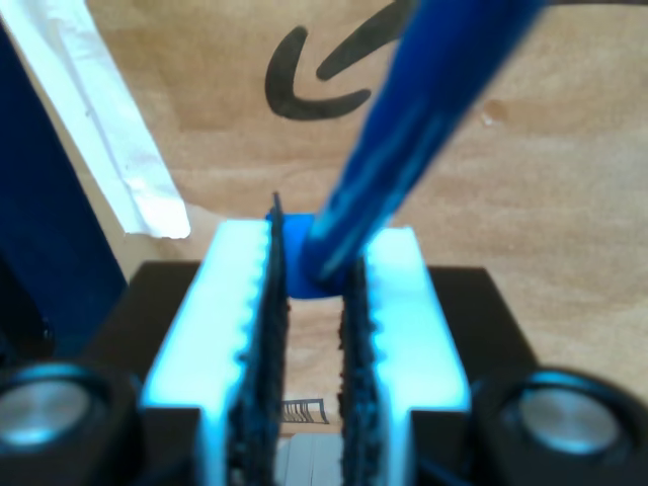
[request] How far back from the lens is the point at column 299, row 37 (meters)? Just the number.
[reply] 0.293
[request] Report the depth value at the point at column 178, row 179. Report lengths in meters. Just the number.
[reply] 0.363
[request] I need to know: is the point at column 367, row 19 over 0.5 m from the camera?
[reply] No
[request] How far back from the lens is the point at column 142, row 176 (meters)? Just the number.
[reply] 0.365
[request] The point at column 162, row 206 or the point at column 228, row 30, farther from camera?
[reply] point at column 162, row 206
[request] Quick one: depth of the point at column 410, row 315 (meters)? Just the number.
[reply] 0.081
